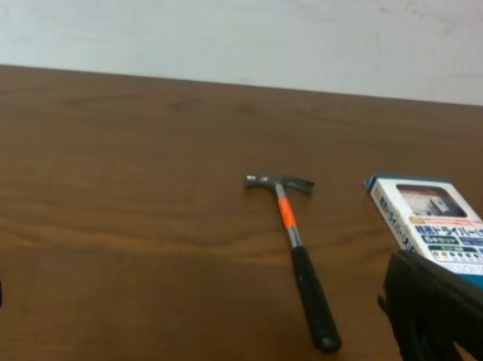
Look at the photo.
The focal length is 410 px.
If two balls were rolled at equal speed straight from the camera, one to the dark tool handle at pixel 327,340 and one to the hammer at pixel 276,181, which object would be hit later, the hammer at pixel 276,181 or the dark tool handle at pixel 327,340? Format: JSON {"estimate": "the hammer"}
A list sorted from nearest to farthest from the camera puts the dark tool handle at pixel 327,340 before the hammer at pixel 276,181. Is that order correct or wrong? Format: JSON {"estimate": "correct"}
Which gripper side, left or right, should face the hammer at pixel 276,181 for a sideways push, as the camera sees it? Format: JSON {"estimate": "right"}
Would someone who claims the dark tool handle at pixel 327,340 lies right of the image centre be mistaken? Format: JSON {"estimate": "no"}
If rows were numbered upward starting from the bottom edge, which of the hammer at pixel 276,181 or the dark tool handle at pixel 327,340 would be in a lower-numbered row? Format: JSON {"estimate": "the dark tool handle"}
